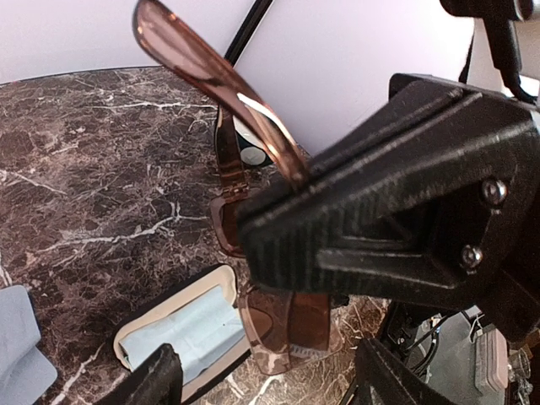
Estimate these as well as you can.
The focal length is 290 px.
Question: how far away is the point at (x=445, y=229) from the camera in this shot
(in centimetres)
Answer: 7.3 centimetres

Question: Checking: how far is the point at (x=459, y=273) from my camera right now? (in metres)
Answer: 0.070 metres

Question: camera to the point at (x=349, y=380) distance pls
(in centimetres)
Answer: 33.8 centimetres

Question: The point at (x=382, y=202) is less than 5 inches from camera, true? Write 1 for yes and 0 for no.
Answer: 1

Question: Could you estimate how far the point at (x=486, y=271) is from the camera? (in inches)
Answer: 2.6 inches

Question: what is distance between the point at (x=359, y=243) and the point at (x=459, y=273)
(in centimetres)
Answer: 3.3 centimetres

